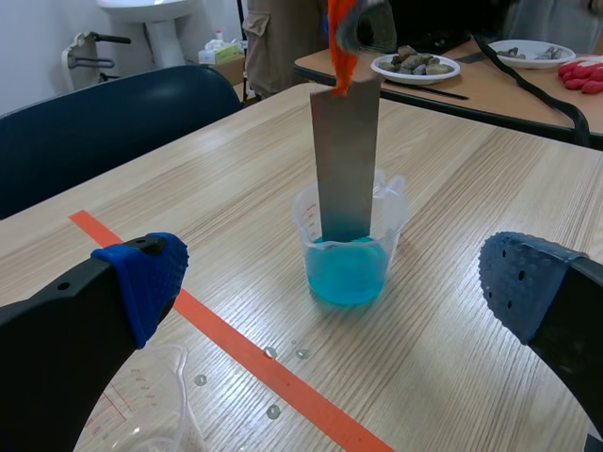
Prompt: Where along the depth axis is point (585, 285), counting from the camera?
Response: 74 mm

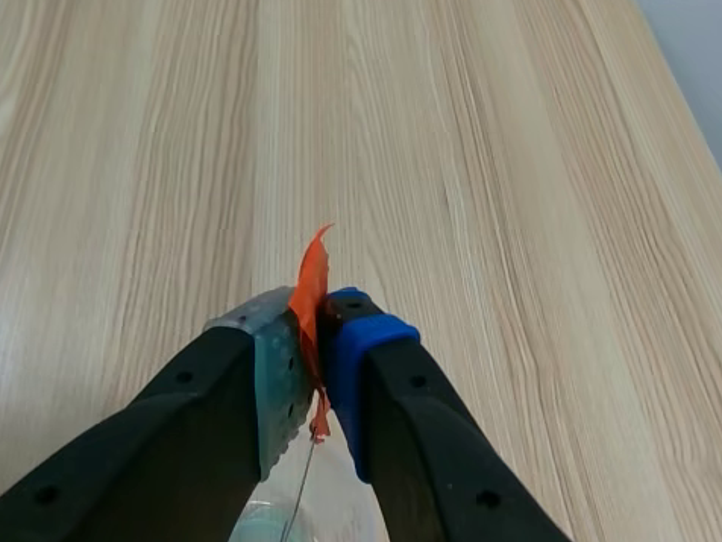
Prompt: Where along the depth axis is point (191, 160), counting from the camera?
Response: 434 mm

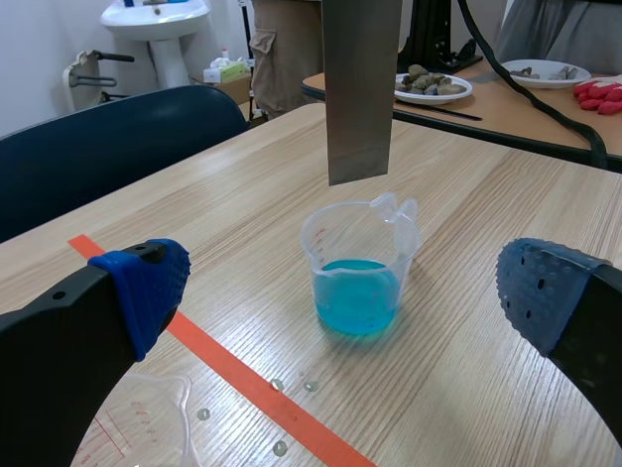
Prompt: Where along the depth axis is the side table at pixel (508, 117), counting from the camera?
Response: 699 mm

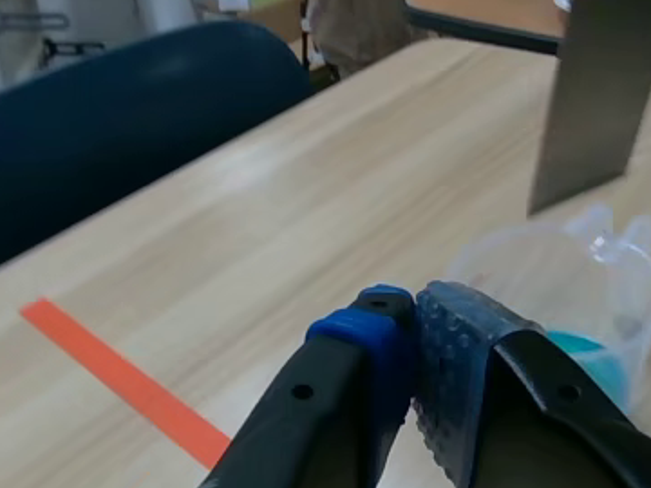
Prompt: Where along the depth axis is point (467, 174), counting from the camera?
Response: 559 mm

